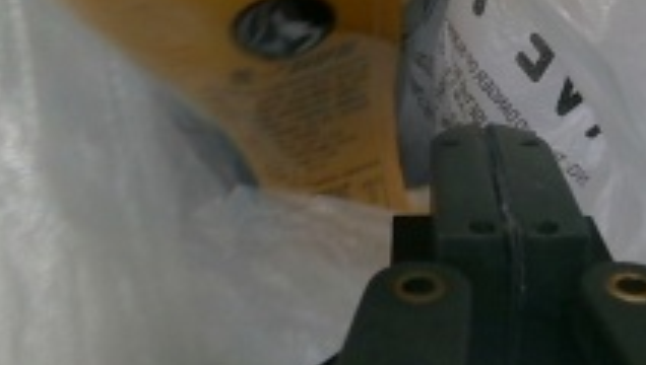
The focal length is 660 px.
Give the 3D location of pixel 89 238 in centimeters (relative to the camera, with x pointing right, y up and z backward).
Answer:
(-6.1, -1.5, -18.8)

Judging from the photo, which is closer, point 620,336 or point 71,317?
point 620,336

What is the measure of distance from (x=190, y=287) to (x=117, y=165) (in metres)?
0.043

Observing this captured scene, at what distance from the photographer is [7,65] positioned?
0.214 meters

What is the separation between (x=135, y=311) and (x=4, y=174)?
0.060 meters

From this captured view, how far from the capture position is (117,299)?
180 mm

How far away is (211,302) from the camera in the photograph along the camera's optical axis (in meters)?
0.170

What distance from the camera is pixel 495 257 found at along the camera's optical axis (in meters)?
0.080

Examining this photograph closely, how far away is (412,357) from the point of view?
0.062m

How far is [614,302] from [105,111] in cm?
16.3

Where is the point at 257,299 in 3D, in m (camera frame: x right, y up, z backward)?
(-0.015, -0.028, -0.164)

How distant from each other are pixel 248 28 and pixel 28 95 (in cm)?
15.7

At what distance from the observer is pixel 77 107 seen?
20.1 cm

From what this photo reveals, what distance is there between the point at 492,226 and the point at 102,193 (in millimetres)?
135

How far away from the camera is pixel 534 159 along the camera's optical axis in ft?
0.320

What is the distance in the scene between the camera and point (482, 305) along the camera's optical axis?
80 millimetres

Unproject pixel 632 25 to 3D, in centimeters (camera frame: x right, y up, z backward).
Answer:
(9.1, 4.6, -18.2)

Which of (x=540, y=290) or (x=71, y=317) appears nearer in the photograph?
(x=540, y=290)

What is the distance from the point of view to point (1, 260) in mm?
190

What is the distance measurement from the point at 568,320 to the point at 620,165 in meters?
0.105
